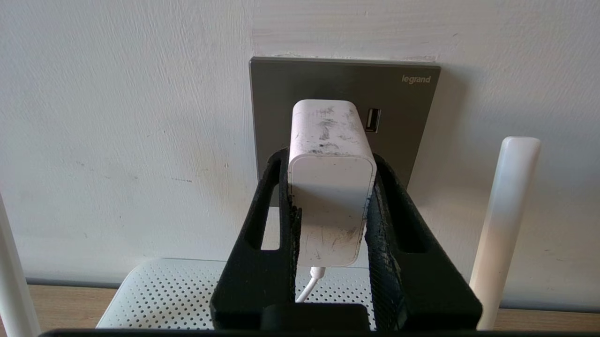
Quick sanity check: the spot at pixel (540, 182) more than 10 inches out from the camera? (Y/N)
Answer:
N.
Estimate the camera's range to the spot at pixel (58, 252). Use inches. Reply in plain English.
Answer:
The z-distance from the camera to the spot at pixel (58, 252) is 9.7 inches.
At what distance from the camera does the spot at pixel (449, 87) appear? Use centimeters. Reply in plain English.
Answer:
In this image, the depth of the spot at pixel (449, 87) is roughly 15.5 centimeters.
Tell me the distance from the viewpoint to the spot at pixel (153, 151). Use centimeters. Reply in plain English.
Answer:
Looking through the camera, the spot at pixel (153, 151) is about 18.9 centimeters away.
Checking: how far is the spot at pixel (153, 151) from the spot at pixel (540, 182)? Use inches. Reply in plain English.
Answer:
A string stretched from the spot at pixel (153, 151) to the spot at pixel (540, 182) would measure 9.5 inches.
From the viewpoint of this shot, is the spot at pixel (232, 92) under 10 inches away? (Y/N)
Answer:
Y.
